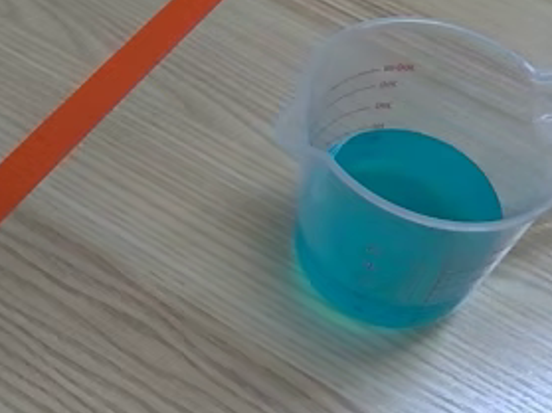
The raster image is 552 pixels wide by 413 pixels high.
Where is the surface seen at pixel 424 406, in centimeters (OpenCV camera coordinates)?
(5.6, 7.6, 28.8)

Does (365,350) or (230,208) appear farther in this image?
(230,208)

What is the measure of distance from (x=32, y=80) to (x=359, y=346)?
192 millimetres

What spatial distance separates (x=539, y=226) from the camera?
0.332 metres

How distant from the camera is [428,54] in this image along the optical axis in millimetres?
287

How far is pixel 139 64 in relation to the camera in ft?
1.214

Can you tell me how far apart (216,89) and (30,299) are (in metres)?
0.127

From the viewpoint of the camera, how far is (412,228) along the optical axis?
0.230 metres

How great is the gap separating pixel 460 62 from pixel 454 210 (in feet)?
0.184

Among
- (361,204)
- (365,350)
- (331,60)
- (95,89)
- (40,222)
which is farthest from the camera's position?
(95,89)

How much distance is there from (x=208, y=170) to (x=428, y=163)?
9.6 centimetres

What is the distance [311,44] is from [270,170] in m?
0.079

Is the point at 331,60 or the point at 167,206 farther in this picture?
the point at 167,206

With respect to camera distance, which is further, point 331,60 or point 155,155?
point 155,155

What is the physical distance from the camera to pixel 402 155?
307 mm

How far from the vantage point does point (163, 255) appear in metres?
0.317

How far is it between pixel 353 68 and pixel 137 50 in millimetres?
135

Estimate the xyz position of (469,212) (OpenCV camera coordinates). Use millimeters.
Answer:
(74, 2, 294)

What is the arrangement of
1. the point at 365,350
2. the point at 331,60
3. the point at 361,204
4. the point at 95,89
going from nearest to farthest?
1. the point at 361,204
2. the point at 331,60
3. the point at 365,350
4. the point at 95,89

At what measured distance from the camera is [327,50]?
10.35 inches

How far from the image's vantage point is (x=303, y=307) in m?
0.308

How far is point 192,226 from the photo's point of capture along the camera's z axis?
12.79 inches

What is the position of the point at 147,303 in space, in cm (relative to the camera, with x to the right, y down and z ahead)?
(-5.0, 3.8, 30.5)
